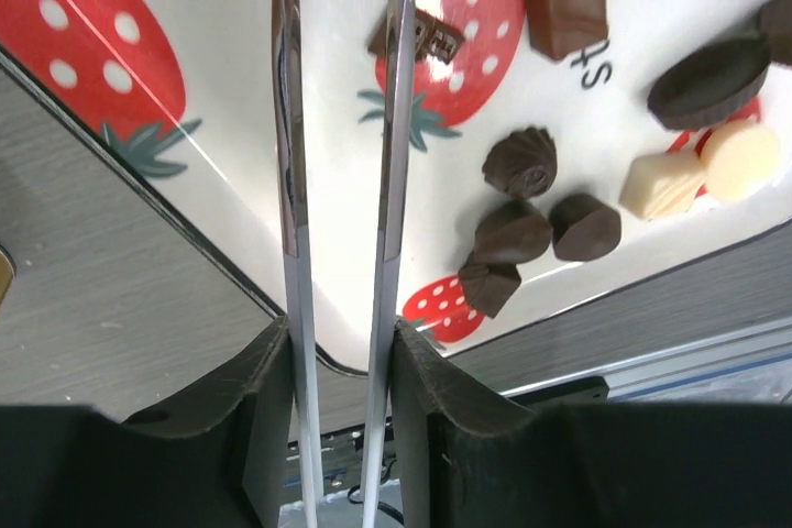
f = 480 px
> In which direction and by how much should the end effector translate sideways to align with the white strawberry tray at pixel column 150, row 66?
From here, 2.3 inches left.
> what's the side-to-side gap from the fingers to the chocolate at pixel column 713, row 83
My estimate is 5.1 inches right.
> Suppose you drive the end effector forward by 1 inch. Would you still come up short of the chocolate at pixel column 713, row 83?
Yes
> Quick check: fingertips to the white strawberry tray, along the approach axis, how far?
About 2.5 inches, forward only.
